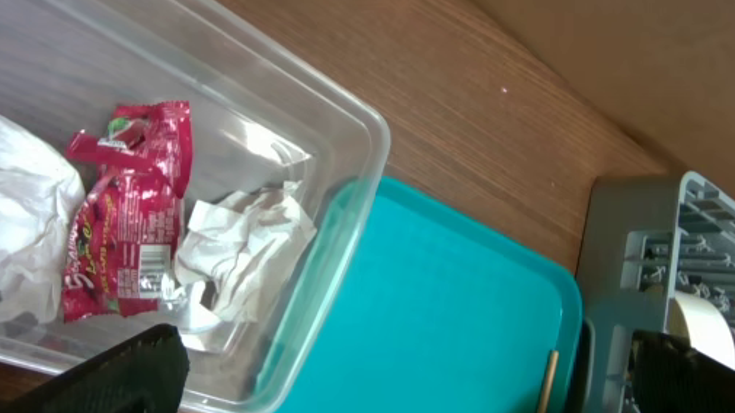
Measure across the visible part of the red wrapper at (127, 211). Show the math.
True span ≈ 12.5 cm
Endpoints: (124, 316), (131, 107)
Apparent span = sqrt((131 - 124)^2 + (316 - 107)^2) = 209 px
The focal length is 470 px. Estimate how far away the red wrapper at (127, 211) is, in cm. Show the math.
Distance from the camera = focal length * true span / apparent span = 470 * 12.5 / 209 = 28.1 cm
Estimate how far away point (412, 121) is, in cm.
43.0
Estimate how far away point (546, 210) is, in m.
0.507
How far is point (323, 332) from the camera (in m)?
0.363
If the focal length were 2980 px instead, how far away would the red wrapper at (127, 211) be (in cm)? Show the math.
Distance from the camera = focal length * true span / apparent span = 2980 * 12.5 / 209 = 178.2 cm
